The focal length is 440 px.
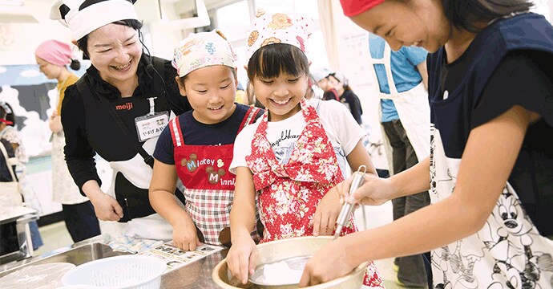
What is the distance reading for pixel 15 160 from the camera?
3.25 metres

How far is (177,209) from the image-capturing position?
1.27 meters

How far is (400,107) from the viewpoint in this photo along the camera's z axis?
2.45 metres

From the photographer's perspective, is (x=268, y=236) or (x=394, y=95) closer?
(x=268, y=236)

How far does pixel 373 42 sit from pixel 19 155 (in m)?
2.98

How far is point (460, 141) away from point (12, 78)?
219 inches

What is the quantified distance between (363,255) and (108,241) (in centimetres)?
100

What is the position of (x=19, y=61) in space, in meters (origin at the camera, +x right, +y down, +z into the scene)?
(-3.05, -0.99, 5.23)

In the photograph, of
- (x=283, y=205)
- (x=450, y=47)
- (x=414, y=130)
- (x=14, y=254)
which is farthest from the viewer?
(x=414, y=130)

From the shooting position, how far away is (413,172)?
962 mm

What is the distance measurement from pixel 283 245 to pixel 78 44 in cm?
94

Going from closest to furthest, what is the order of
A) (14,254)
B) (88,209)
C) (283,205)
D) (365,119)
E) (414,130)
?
(283,205)
(14,254)
(414,130)
(88,209)
(365,119)

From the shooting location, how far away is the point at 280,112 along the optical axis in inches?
44.7

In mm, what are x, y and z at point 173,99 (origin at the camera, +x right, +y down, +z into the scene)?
(-343, -151, 1464)

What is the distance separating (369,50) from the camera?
2.63 meters

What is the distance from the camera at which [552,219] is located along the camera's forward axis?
0.67m

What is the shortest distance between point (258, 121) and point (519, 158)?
694mm

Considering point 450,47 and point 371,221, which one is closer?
point 450,47

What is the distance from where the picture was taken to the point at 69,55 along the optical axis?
11.6 feet

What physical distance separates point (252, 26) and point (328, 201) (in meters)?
0.49

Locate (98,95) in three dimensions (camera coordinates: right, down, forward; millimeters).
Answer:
(-584, -161, 1440)

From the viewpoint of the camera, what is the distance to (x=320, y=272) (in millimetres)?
677

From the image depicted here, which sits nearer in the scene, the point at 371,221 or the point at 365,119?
the point at 371,221
